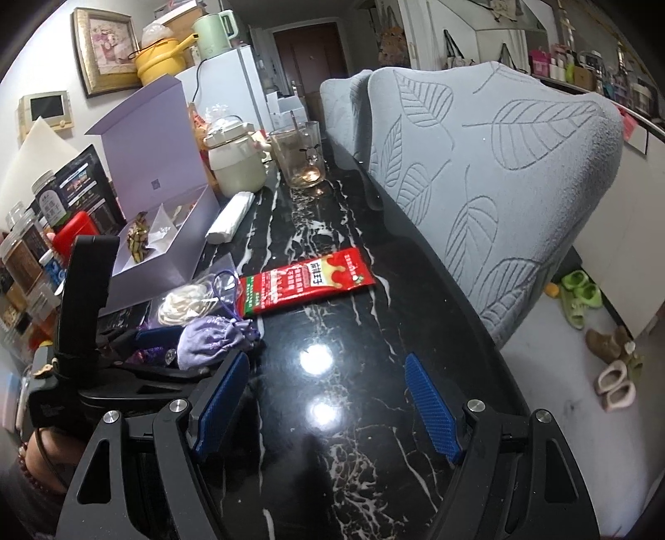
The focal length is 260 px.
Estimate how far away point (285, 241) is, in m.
0.319
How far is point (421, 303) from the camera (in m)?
0.210
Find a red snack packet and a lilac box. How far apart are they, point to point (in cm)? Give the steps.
Red snack packet: at (343, 271), depth ≈ 24.5 cm
Lilac box: at (156, 165), depth ≈ 37.3 cm
Gap in the image plane ≈ 40.6 cm
Depth gap = 37.3 − 24.5 = 12.8 cm
Distance = √(gap in the image plane² + depth gap²) = √(40.6² + 12.8²) = 42.6 cm
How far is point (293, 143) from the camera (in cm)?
36.7
